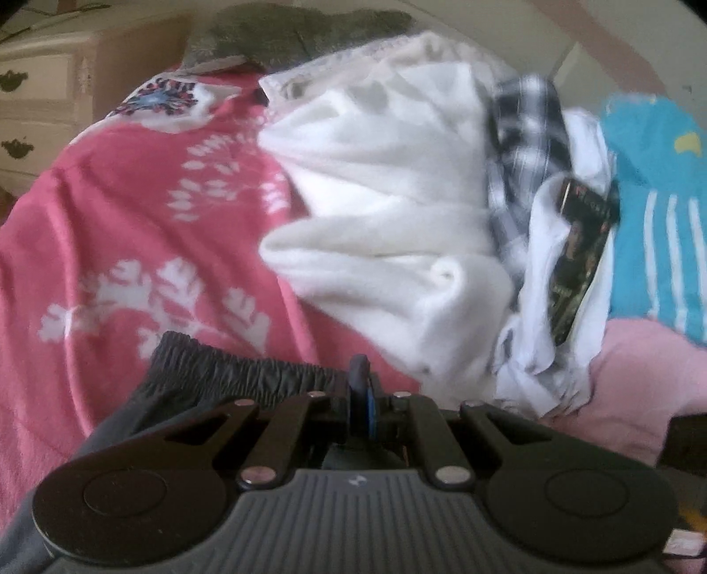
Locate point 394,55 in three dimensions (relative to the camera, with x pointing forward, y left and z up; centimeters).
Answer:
(30.3, -4.4, 28.4)

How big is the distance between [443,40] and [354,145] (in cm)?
23.5

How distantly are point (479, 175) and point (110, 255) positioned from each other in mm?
315

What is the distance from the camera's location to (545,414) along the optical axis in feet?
0.82

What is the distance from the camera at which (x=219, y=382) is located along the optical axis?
0.525 ft

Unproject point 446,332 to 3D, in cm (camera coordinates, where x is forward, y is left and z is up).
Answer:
(21.1, -5.9, -2.0)

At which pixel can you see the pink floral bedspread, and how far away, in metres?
(110, 212), 0.201 metres

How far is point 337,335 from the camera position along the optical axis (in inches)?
9.44

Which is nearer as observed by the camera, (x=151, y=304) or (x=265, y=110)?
(x=151, y=304)

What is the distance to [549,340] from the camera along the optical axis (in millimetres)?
199

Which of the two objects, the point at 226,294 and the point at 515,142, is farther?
the point at 515,142

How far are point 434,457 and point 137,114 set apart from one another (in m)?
0.41

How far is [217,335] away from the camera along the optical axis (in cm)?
19.5

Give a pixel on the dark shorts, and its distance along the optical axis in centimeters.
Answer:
(229, 375), 16.5 centimeters

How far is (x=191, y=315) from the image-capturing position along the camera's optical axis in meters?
0.20

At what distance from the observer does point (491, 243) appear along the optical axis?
0.26 metres

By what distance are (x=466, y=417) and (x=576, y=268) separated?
0.23 meters

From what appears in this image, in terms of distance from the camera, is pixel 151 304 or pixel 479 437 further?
pixel 151 304

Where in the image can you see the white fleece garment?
[388, 212]

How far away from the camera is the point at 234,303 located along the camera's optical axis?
21.7cm
